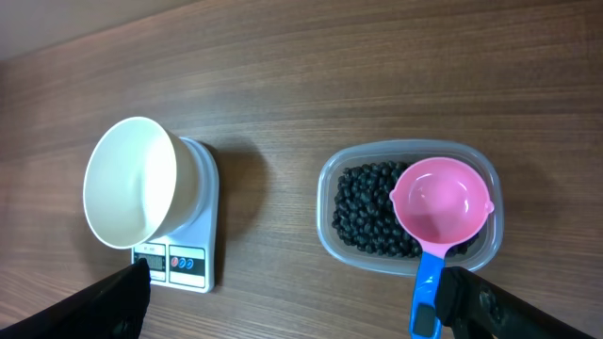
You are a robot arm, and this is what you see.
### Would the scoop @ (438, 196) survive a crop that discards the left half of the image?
yes

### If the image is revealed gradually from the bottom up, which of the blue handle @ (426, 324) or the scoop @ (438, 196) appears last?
the scoop

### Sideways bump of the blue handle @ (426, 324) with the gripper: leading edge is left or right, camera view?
right

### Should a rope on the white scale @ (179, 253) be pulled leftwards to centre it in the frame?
no

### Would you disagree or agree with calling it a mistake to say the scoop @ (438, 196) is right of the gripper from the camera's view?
disagree

